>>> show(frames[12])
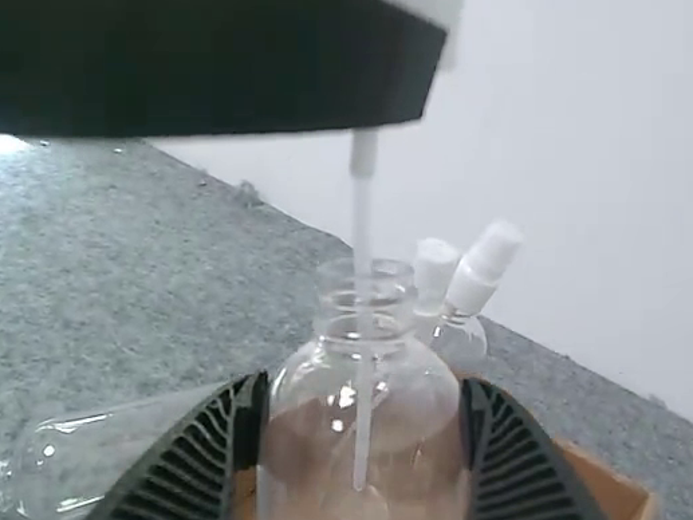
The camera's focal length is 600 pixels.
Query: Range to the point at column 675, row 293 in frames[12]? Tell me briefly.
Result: About 42.4cm.
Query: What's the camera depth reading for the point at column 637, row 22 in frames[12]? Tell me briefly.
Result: Looks like 39.8cm.
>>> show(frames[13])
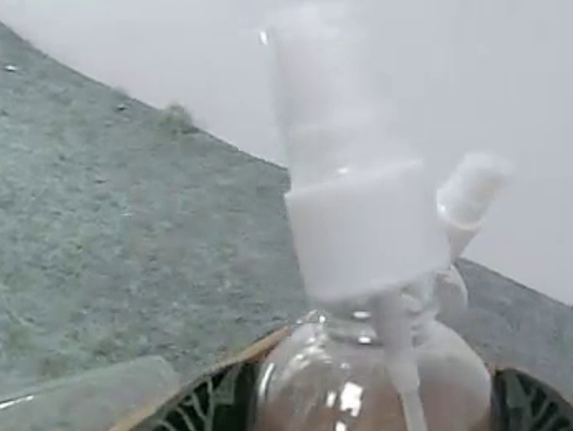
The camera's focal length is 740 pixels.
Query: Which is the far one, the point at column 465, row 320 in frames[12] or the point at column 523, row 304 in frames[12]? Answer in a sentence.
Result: The point at column 523, row 304 in frames[12] is more distant.
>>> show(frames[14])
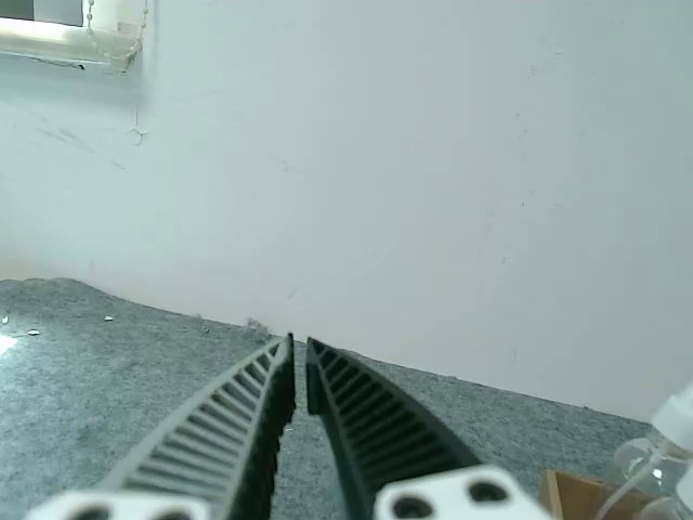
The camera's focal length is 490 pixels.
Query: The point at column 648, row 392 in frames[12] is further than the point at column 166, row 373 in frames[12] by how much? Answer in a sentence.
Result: The gap is 10.2cm.
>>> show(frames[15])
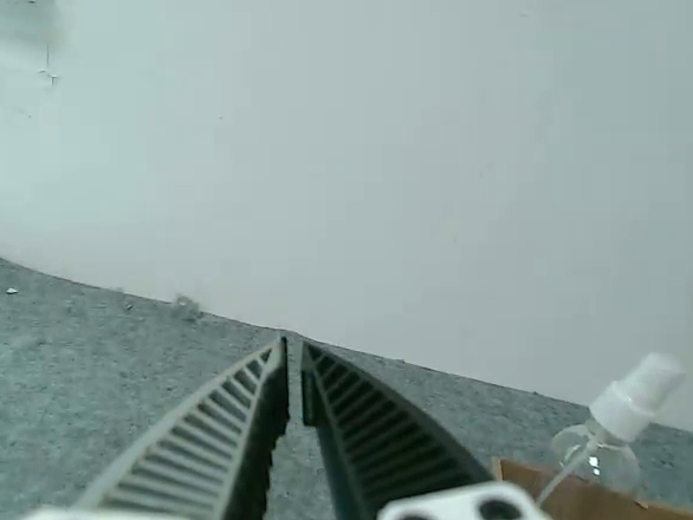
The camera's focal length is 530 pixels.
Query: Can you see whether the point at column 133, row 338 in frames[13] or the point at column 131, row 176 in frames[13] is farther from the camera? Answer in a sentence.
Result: The point at column 131, row 176 in frames[13] is the farther one.
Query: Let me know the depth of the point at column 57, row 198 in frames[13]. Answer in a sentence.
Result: I'd estimate 47.5cm.
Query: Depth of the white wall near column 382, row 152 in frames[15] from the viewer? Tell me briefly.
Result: Estimated at 44.9cm.
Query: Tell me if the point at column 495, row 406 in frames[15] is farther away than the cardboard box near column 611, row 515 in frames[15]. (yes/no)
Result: yes
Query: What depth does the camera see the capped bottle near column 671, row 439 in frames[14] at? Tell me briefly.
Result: Roughly 23.2cm from the viewpoint.
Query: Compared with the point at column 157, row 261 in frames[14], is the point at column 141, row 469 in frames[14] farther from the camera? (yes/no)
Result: no
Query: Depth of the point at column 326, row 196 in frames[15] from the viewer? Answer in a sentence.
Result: The depth is 46.6cm.
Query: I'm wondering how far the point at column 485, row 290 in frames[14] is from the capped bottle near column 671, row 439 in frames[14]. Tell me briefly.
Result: ~23.8cm
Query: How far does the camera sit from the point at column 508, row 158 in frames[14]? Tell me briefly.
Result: 42.7cm from the camera.
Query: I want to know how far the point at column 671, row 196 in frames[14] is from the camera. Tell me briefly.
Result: 40.8cm, roughly.
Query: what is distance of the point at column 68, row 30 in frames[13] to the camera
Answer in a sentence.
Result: Its depth is about 67.1cm.
